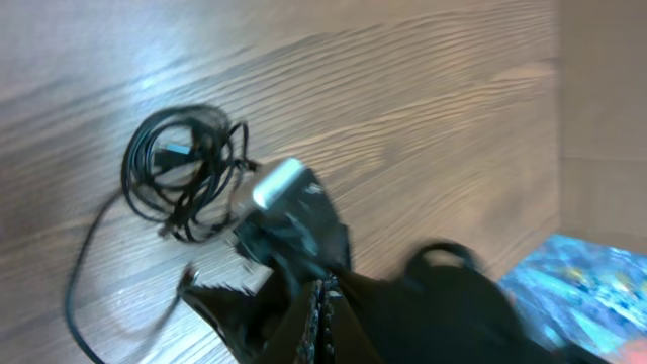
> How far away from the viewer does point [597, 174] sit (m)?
The camera sees point [597, 174] at a depth of 0.740 meters.
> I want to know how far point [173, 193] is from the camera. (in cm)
The distance from the camera to point [173, 193] is 33.8 centimeters.
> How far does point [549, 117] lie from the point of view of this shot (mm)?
The camera is separated from point [549, 117] by 741 millimeters.
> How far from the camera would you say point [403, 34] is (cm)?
From the viewpoint of this photo, point [403, 34] is 47.5 centimeters away.
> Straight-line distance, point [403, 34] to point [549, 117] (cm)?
Point [403, 34] and point [549, 117] sit about 48.2 centimeters from each other.
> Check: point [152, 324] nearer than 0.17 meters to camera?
no
